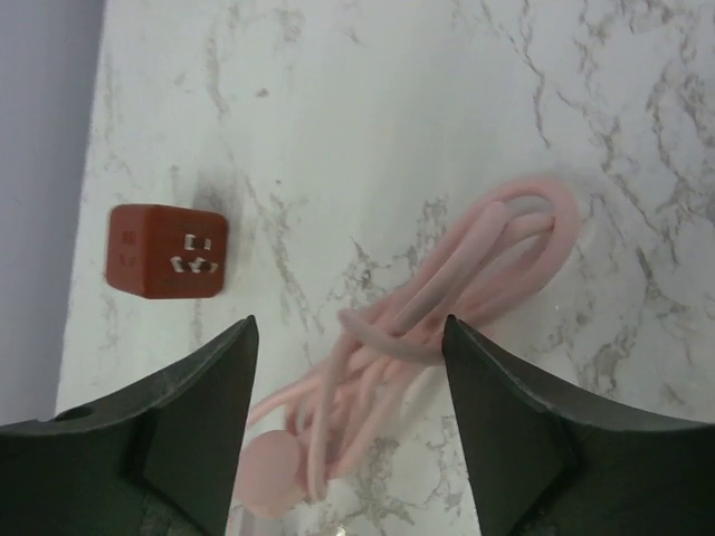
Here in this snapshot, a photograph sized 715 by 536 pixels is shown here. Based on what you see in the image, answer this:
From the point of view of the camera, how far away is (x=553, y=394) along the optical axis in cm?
8.3

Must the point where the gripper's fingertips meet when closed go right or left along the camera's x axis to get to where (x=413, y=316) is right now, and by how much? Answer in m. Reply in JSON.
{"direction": "right", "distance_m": 0.023}

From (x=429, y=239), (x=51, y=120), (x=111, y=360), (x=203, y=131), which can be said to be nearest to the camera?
(x=429, y=239)

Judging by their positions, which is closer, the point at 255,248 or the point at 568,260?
the point at 568,260

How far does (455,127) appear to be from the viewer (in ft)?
0.627

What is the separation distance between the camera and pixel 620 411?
72 mm

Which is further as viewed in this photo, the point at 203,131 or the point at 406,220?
the point at 203,131

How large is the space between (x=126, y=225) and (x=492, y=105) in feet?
0.716

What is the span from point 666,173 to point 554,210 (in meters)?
0.036

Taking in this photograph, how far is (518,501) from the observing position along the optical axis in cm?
8.1

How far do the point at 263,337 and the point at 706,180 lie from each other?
0.739 ft

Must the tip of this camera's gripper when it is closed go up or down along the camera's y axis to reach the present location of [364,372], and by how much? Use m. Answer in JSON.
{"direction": "down", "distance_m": 0.026}

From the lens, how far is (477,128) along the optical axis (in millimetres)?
185

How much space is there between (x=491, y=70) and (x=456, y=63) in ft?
0.058

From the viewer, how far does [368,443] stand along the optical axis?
0.667 ft

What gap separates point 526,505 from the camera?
0.078 metres

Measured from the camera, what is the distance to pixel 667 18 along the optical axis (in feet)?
0.472

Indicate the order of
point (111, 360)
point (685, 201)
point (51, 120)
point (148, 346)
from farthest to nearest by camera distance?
point (51, 120), point (111, 360), point (148, 346), point (685, 201)

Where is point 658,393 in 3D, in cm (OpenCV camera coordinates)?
(9.9, 4.1, 14.2)

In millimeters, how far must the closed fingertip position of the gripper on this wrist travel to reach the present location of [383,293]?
66

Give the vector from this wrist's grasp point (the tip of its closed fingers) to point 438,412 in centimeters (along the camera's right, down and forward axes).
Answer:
(3.8, 4.3, 4.3)

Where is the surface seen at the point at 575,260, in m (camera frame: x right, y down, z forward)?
(0.081, -0.003, 0.159)

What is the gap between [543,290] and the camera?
166mm

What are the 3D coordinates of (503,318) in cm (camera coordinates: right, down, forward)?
(5.9, 2.0, 17.5)

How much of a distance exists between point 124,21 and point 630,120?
1.485 feet

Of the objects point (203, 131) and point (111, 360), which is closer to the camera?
point (203, 131)

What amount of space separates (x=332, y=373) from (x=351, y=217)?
8.1cm
